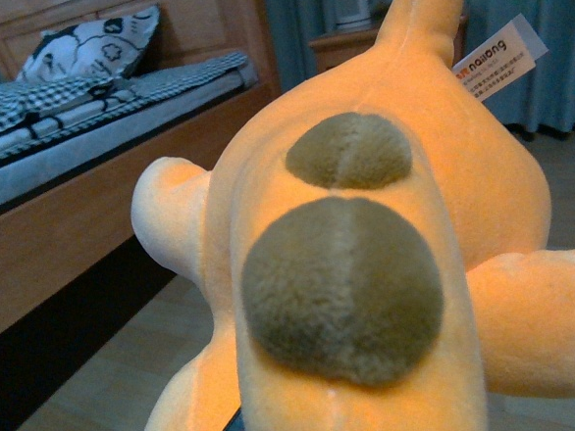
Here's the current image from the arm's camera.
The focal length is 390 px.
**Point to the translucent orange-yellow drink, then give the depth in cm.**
no translucent orange-yellow drink in this image

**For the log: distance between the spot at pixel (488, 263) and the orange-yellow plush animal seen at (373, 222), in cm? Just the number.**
5.6

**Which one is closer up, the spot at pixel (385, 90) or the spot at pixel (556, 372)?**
spot at pixel (556, 372)

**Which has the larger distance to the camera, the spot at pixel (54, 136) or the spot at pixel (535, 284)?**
spot at pixel (54, 136)

